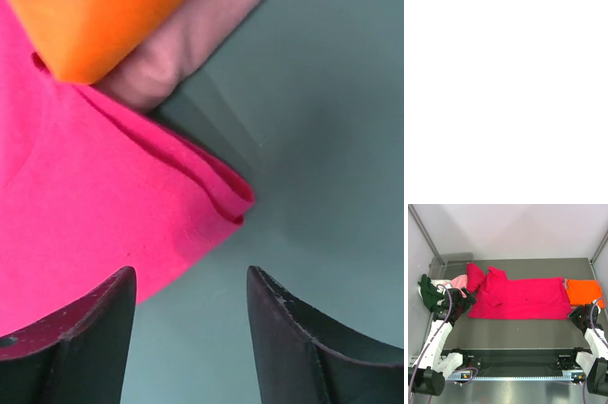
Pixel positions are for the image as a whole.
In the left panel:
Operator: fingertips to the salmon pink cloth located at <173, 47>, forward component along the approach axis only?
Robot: ~0.064 meters.
